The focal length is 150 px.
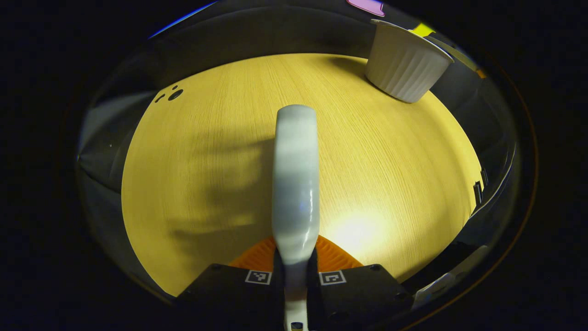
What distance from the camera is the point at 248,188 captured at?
0.18m

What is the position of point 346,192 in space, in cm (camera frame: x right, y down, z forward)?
(7.0, 3.8, 18.6)

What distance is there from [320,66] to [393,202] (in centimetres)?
36.8

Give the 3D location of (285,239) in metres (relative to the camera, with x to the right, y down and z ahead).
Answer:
(-0.006, 0.060, 0.097)

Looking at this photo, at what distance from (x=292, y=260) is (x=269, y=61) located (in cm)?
44.6

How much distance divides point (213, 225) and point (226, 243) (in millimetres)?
33

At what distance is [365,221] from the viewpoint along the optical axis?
0.17m

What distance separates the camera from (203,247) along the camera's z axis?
0.15m

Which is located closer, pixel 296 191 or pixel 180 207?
pixel 296 191

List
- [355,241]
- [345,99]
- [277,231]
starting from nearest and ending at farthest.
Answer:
[277,231], [355,241], [345,99]

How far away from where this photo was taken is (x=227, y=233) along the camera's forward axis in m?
0.16

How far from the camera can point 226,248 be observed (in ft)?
0.51

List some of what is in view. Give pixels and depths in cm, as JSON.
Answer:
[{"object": "broom handle", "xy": [295, 184], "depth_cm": 10.7}]

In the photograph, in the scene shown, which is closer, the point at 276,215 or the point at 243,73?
the point at 276,215

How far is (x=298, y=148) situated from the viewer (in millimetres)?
116

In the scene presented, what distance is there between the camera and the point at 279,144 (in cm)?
11.8

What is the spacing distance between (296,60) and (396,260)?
1.753 feet

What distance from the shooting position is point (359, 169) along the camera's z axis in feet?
0.65
